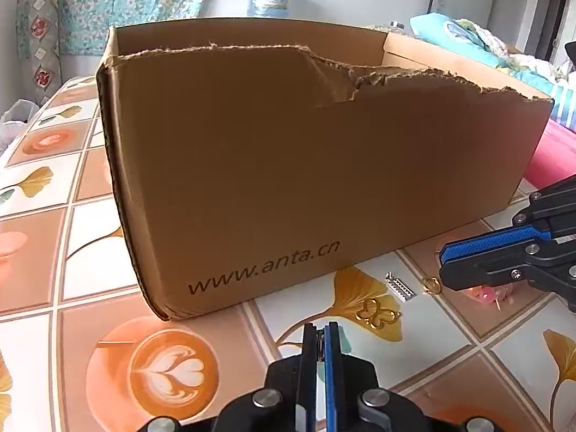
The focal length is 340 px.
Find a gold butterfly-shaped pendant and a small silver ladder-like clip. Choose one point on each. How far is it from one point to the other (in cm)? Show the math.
Gold butterfly-shaped pendant: pixel (378, 314), depth ≈ 16.7 cm
Small silver ladder-like clip: pixel (400, 286), depth ≈ 18.4 cm
Offset across the image ≈ 2.0 cm
Depth offset = 18.4 - 16.7 = 1.7 cm
Total distance = sqrt(offset across the image^2 + depth offset^2) = sqrt(2.0^2 + 1.7^2) = 2.6 cm
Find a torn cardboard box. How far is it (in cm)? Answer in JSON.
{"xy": [318, 166], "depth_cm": 12.5}
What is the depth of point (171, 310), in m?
0.135
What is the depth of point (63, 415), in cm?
9.6
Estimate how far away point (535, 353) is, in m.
0.159
